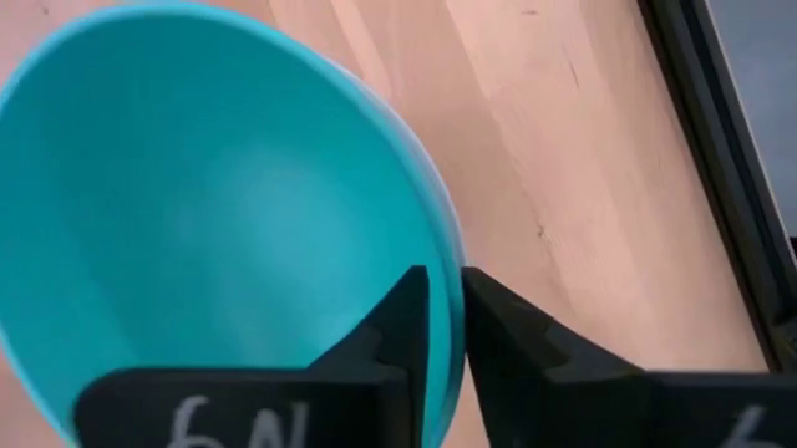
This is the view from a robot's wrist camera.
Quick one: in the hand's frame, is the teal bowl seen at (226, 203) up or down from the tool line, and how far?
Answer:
up by 7 millimeters
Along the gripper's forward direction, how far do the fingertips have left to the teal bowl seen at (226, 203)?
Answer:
55 millimeters
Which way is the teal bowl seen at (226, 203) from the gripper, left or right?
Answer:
left
